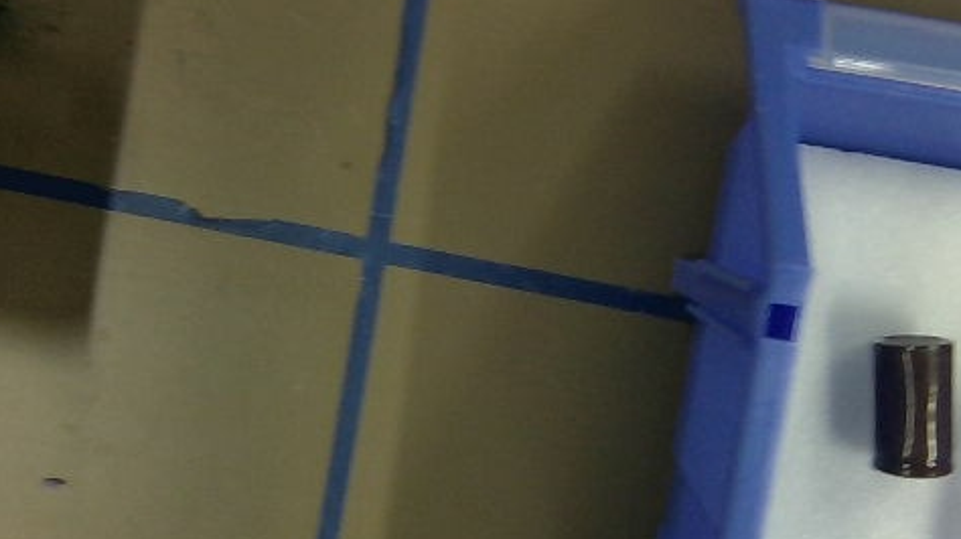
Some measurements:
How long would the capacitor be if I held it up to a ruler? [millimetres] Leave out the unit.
58

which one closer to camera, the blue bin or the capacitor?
blue bin

